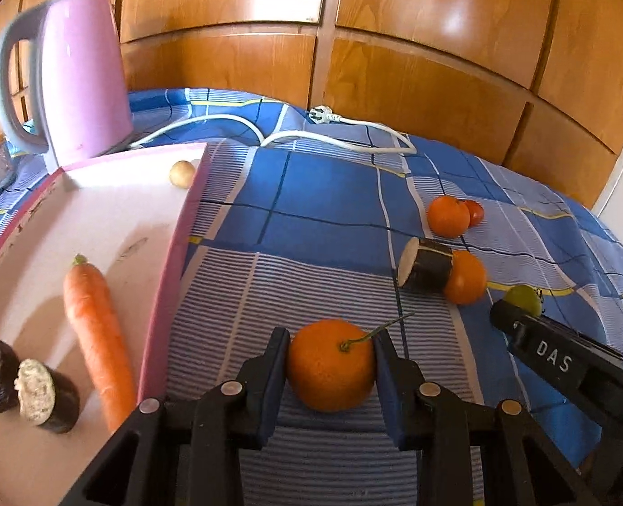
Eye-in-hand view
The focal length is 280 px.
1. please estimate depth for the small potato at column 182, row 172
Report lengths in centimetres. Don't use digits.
twenty-one centimetres
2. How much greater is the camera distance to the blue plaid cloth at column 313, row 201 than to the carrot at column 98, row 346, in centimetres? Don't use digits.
fourteen centimetres
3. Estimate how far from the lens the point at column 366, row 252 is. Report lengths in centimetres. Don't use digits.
twenty centimetres
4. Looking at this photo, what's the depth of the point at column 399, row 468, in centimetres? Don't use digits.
nine centimetres
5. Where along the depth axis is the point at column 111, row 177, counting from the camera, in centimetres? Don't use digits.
twenty-two centimetres
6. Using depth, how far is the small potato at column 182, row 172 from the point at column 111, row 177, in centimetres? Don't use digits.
ten centimetres
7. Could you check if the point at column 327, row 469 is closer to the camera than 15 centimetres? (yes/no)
yes
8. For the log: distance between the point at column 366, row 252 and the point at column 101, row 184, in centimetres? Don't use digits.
twenty-six centimetres
